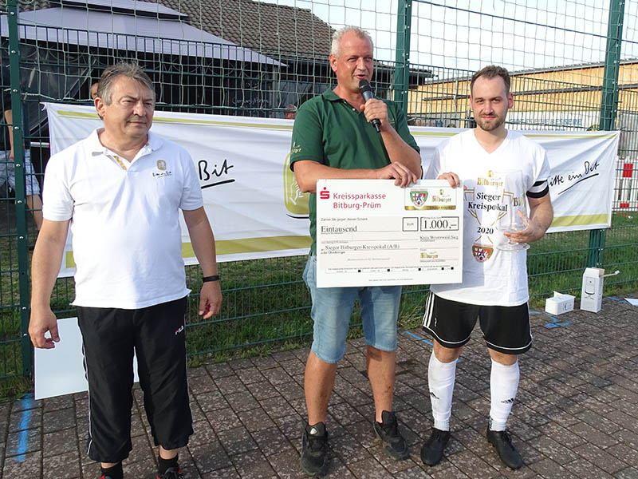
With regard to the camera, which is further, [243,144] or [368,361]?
[243,144]

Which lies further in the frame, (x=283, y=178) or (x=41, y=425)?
(x=283, y=178)

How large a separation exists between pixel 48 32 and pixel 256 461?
2.98 m

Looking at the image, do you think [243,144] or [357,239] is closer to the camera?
[357,239]

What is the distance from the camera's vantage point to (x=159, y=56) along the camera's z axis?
155 inches

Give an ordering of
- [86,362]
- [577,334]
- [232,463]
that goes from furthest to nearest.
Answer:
1. [577,334]
2. [232,463]
3. [86,362]

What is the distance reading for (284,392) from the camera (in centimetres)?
386

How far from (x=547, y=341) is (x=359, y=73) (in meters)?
3.39

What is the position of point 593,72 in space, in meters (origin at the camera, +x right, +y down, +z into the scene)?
(3.16, -1.92, 6.20)

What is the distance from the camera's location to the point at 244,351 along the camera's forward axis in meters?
4.55

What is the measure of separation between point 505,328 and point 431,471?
87 centimetres

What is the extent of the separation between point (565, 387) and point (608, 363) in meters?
0.72

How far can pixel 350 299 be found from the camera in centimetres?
286

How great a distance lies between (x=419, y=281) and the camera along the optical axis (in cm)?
278

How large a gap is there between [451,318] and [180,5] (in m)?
4.60

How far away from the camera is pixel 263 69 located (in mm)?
4297

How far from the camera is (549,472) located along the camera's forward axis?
9.62 feet

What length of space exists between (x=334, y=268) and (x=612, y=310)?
450cm

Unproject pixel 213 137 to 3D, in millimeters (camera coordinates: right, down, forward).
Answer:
(-793, -764, 4127)

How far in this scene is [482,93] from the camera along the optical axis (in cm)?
272

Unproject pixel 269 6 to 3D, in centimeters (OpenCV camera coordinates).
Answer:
(-38, -180, 423)

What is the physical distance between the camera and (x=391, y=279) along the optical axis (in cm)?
275

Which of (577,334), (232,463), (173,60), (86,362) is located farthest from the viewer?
(577,334)
